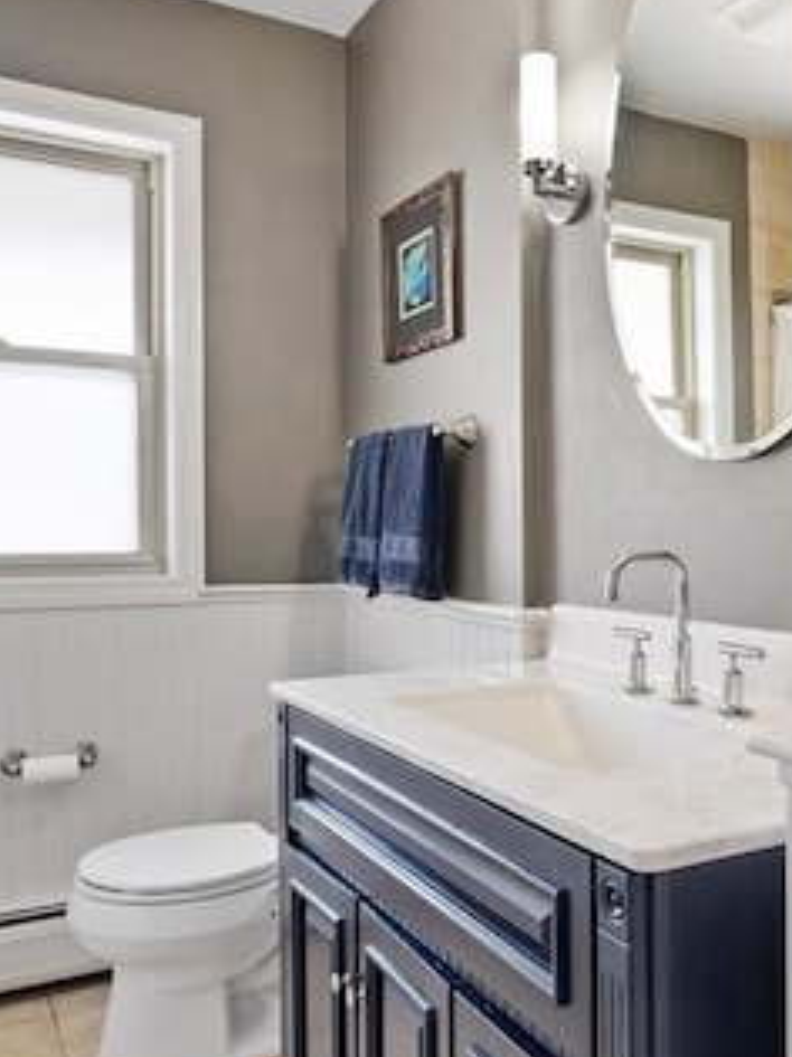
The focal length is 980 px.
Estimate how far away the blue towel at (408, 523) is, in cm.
221.5
